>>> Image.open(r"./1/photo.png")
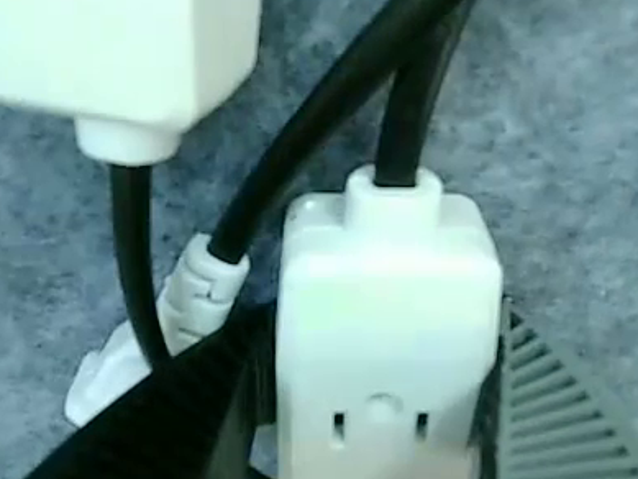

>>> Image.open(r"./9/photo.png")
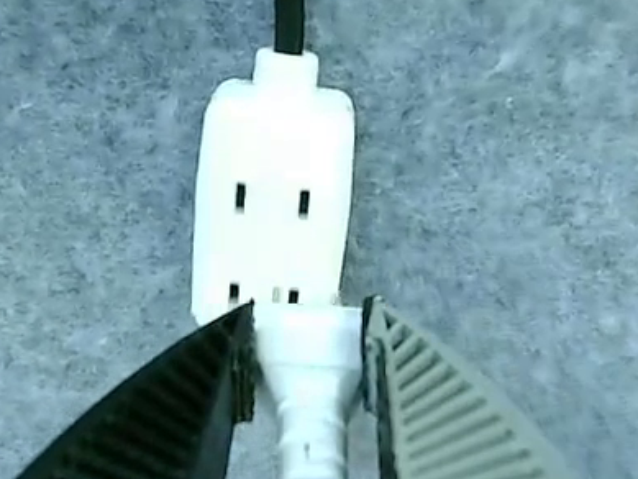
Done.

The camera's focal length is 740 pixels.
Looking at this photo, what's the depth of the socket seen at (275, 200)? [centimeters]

It's 14.2 cm away.

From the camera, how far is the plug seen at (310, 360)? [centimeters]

I'd estimate 13.1 cm.

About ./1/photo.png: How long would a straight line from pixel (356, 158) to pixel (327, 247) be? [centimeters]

Estimated: 1.4 cm.

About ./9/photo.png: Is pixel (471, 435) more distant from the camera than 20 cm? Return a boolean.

False

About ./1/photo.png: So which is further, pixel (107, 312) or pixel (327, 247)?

Looks like pixel (107, 312).

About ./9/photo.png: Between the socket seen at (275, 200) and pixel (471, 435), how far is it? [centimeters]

Around 6.2 cm, point to point.

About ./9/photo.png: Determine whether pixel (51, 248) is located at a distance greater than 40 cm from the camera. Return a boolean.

False

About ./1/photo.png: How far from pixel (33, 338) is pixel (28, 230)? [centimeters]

Somewhere around 2.3 cm.

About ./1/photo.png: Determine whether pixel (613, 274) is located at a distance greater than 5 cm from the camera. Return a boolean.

True

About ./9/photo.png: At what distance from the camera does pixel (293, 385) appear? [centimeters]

Depth: 12.7 cm.

